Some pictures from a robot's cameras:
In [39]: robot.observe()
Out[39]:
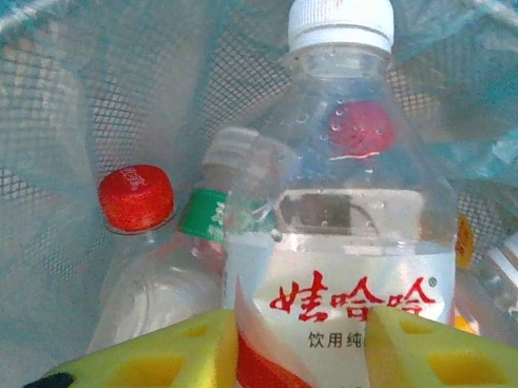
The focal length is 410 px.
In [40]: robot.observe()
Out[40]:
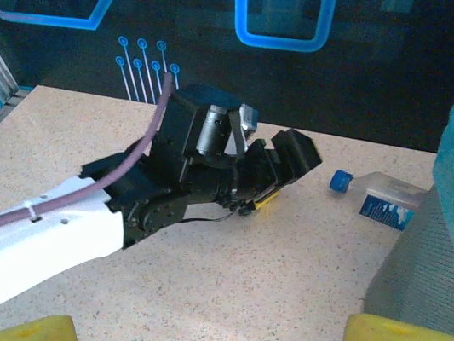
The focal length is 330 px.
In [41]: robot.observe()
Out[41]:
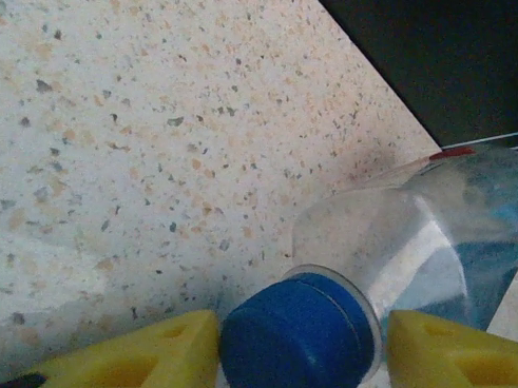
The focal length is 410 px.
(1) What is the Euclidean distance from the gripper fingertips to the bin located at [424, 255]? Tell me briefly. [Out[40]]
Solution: Distance is 22.8 cm.
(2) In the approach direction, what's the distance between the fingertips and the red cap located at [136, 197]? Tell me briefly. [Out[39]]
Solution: Around 8.2 cm forward.
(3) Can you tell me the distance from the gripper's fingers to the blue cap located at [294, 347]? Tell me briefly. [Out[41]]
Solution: It measures 1.6 cm.
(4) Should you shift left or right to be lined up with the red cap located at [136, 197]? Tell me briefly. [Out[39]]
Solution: Easy: left.
